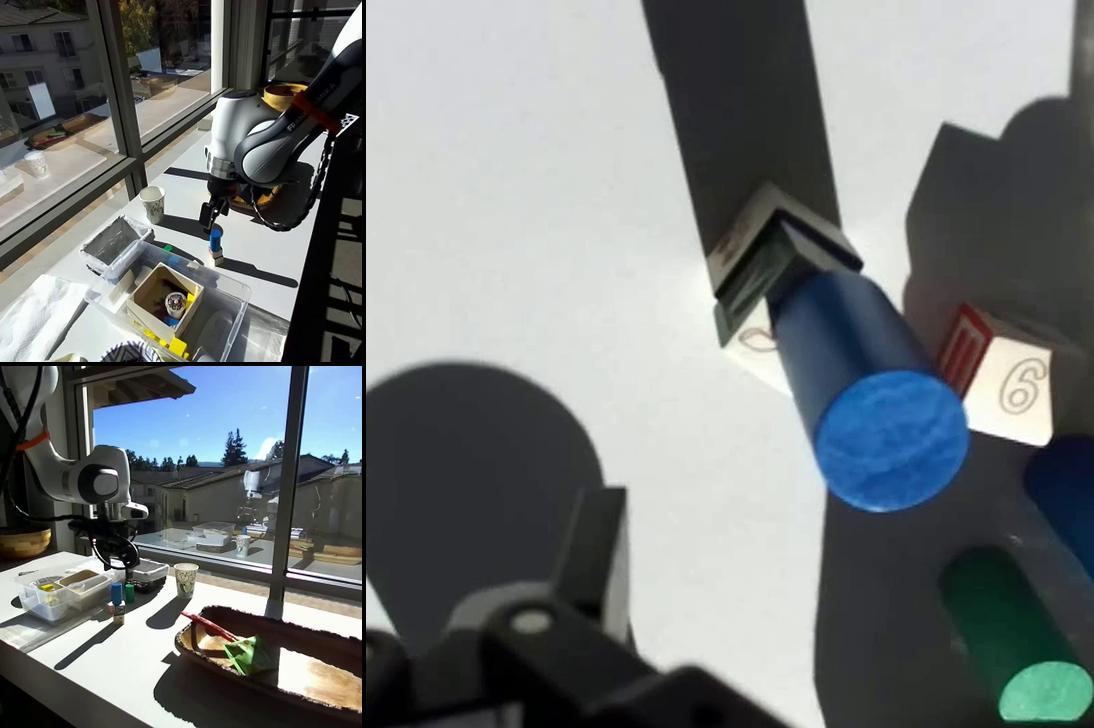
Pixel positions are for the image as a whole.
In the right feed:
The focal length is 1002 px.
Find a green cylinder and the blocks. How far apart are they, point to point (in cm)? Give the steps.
Green cylinder: pixel (1017, 636), depth ≈ 30.5 cm
Blocks: pixel (762, 270), depth ≈ 24.8 cm
Offset across the image ≈ 13.0 cm
Depth offset = 30.5 - 24.8 = 5.7 cm
Total distance = √(offset across the image² + depth offset²) = √(13.0² + 5.7²) = 14.2 cm
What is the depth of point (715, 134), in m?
0.275
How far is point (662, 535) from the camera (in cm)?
33.2
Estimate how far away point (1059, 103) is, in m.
0.278
